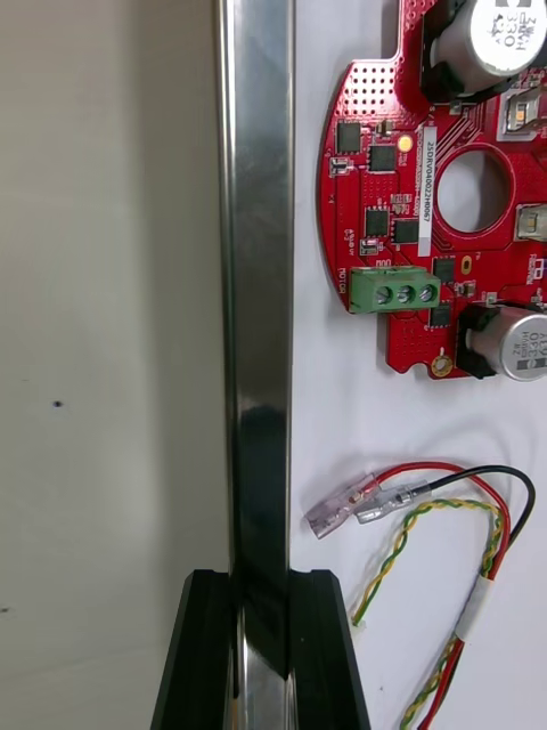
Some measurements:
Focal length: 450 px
Less than 30 centimeters from the camera: is that where pixel (90, 668) is?

Yes.

Find the depth of pixel (380, 32).

It's roughly 11.1 centimeters from the lens.

Calculate the distance from pixel (79, 658) to pixel (380, 32).

Just about 19.8 centimeters.

Can you tell if pixel (79, 658) is closer to the camera than pixel (381, 682)?

Yes.

Tell me the distance from the camera to pixel (393, 624).

I'd estimate 17.0 centimeters.

What depth does the camera see pixel (383, 529) at?

Somewhere near 15.3 centimeters.

What depth does the camera see pixel (479, 499) at?

Pixel (479, 499) sits about 16.3 centimeters away.

